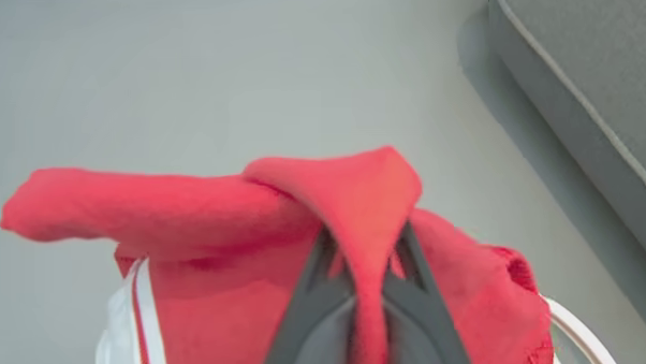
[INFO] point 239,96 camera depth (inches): 21.7
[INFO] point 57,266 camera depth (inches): 17.0
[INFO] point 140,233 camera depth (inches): 4.8
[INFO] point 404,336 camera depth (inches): 2.9
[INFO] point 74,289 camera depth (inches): 16.8
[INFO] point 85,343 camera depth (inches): 16.0
